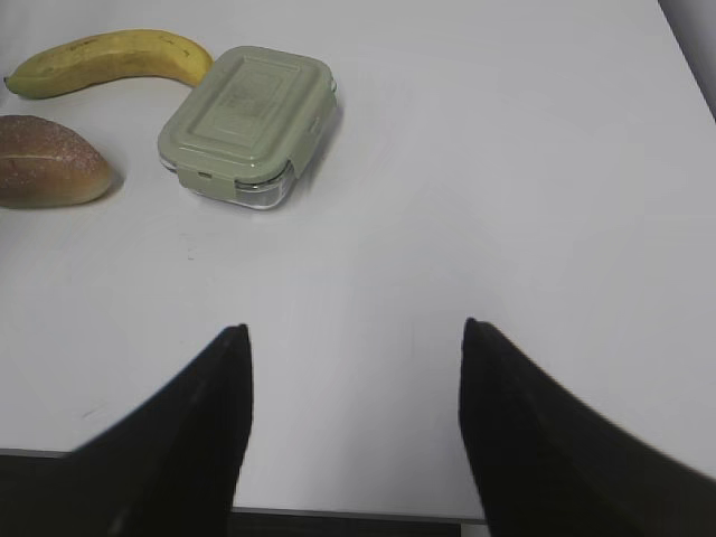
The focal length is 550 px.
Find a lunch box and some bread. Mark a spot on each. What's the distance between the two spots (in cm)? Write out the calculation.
Lunch box: at (248, 124), depth ≈ 40.4 cm
Bread: at (50, 161), depth ≈ 39.9 cm
Gap in the image plane ≈ 14.4 cm
Depth gap = 40.4 − 39.9 = 0.5 cm
Distance = √(gap in the image plane² + depth gap²) = √(14.4² + 0.5²) = 14.4 cm
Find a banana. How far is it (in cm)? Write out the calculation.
Pixel: (107, 57)
Edges: (15, 70), (209, 54)
Apparent size = √((209 − 15)² + (70 − 54)²) = 195 px
Real size ≈ 17.3 cm
Depth = focal length × real size ÷ apparent size = 550 × 17.3 ÷ 195 = 48.8 cm
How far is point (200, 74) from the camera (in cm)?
49.2
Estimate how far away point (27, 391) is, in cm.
35.0
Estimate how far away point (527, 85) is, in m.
0.512
